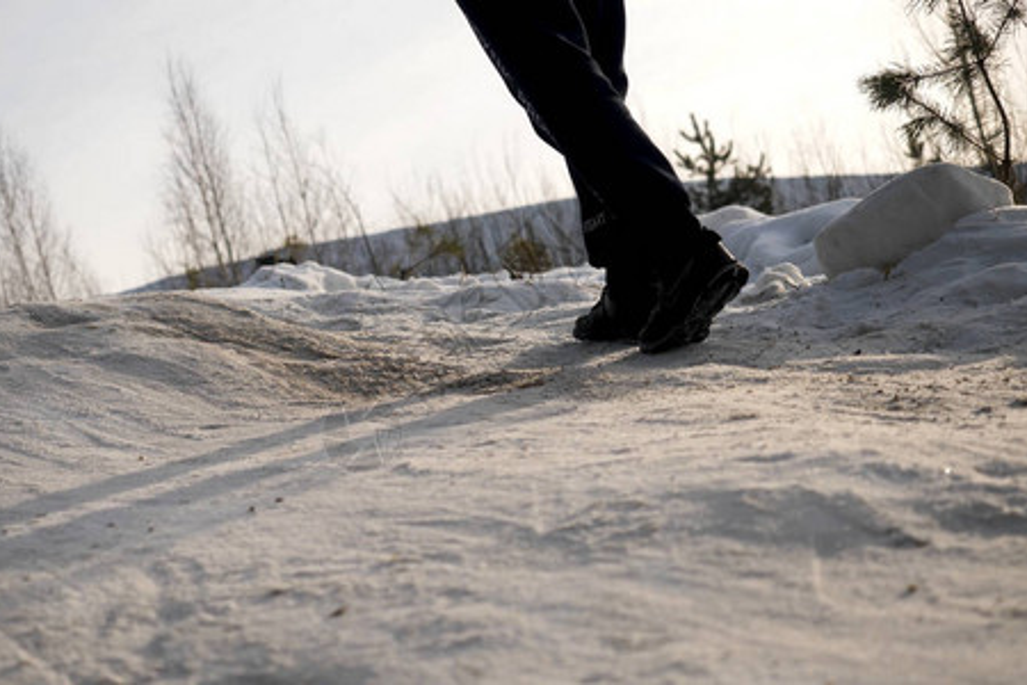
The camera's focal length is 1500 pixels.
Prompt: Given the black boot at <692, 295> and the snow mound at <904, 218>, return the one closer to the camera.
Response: the black boot

